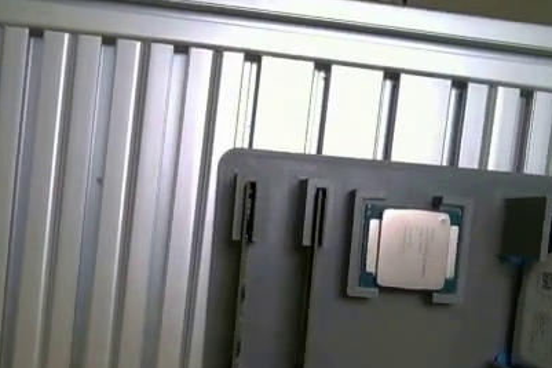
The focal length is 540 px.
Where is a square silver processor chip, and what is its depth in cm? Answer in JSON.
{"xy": [413, 236], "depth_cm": 29.2}
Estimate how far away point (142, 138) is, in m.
0.307
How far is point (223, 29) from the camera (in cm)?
30.6
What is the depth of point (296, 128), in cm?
30.9
